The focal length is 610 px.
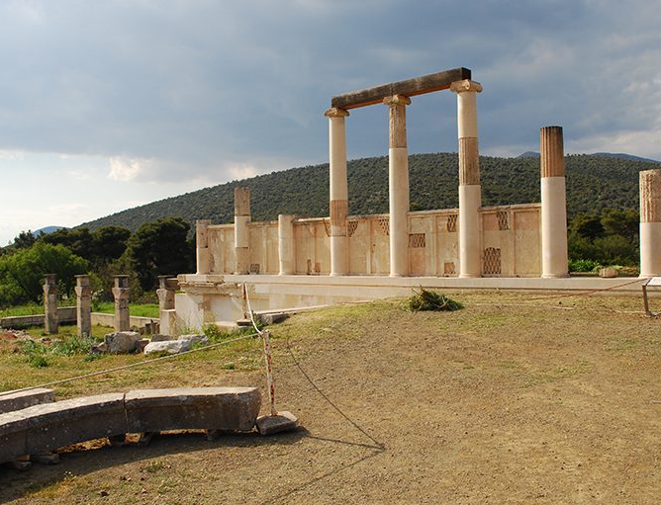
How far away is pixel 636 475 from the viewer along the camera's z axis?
526cm

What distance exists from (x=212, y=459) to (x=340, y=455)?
131cm

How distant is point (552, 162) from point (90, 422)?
13585mm

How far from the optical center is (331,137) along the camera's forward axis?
68.7ft

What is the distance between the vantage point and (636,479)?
5184 millimetres

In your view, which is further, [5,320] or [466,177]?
[5,320]

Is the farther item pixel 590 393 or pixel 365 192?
pixel 365 192

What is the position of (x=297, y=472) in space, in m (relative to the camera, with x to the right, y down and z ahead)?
(-0.31, 2.05, 5.69)

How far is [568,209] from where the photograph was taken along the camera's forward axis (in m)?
49.2

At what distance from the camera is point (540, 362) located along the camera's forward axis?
9.24 metres

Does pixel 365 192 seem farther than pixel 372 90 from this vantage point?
Yes

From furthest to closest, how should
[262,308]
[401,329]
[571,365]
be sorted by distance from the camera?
[262,308]
[401,329]
[571,365]

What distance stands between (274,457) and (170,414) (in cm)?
151

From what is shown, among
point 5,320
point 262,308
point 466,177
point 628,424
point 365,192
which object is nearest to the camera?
point 628,424

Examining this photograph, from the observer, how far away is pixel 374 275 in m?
20.2

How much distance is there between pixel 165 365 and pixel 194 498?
17.9ft

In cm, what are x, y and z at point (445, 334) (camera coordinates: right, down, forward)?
(216, 154, 1143)

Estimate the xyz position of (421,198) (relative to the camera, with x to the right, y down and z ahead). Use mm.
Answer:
(8162, -4907, 55055)

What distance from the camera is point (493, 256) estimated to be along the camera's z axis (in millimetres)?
17875

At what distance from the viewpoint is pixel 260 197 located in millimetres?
75074

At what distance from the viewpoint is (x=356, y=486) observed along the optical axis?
5.30m

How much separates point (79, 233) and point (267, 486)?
59.6 metres

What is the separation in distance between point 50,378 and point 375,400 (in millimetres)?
5910
